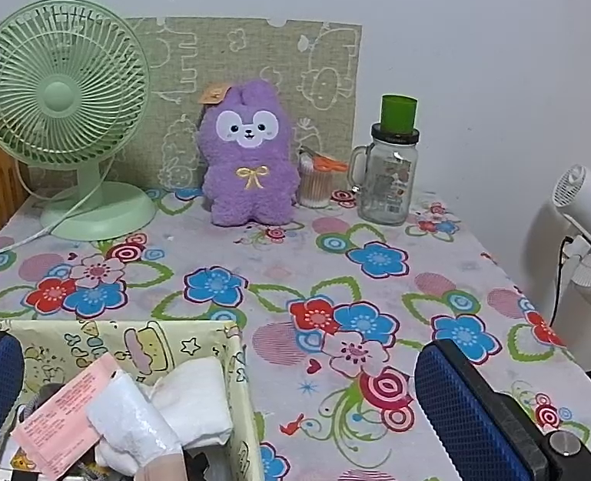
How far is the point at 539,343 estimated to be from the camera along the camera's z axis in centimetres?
48.1

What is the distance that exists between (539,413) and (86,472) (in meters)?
0.388

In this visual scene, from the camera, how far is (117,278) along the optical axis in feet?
1.744

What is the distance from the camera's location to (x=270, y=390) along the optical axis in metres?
0.405

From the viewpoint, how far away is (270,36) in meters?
0.694

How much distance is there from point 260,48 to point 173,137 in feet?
0.670

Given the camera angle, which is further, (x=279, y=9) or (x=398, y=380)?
(x=279, y=9)

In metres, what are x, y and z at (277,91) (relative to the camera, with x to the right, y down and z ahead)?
(-0.026, -0.238, 0.739)

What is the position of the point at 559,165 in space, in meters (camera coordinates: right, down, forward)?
(0.575, -0.143, 0.895)

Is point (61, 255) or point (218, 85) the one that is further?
point (218, 85)

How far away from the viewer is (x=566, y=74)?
0.800m

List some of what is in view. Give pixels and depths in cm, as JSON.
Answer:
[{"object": "beige roll", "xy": [162, 479], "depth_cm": 22.2}, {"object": "white folded cloth", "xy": [193, 394], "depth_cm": 27.7}, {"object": "green lid", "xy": [399, 112], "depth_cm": 64.7}, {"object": "pink printed paper slip", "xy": [62, 421], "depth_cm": 24.7}, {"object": "pale green desk fan", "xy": [66, 125], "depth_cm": 48.6}, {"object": "green patterned board", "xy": [273, 63], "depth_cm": 71.6}]

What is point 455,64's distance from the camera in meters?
0.760

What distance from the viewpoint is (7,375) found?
3.53 inches

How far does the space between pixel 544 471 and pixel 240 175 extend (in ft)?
2.008

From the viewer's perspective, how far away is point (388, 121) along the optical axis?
2.163 feet

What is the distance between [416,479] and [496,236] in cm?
72.7

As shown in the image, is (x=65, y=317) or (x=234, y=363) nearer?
(x=234, y=363)
